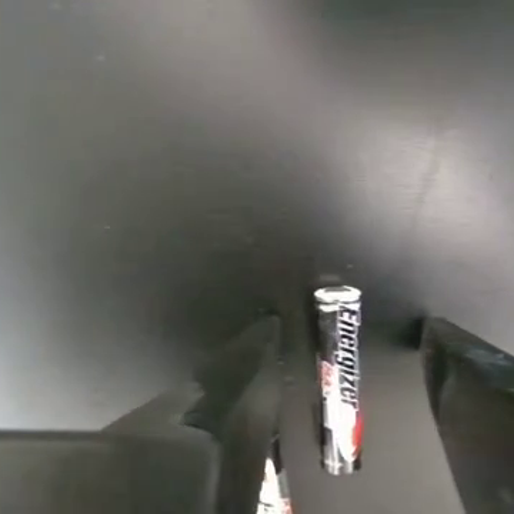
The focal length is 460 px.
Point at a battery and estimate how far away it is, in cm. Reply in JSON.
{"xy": [337, 299], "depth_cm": 10.5}
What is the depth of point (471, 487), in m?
0.081
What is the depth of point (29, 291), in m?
0.106
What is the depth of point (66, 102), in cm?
9.9
